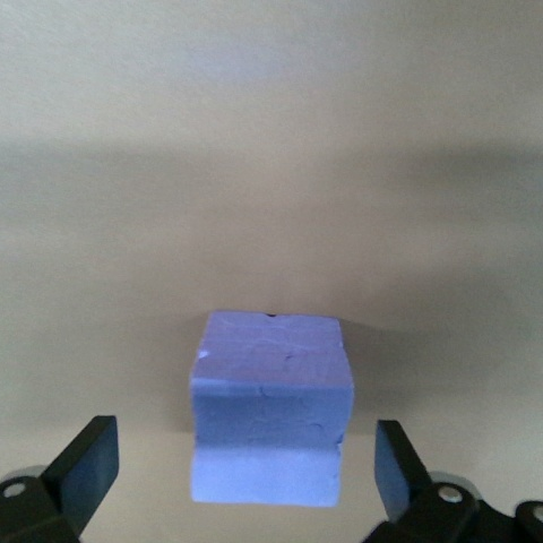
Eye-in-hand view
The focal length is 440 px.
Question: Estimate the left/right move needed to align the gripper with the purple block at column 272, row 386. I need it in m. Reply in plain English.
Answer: Probably 0.009 metres to the right.

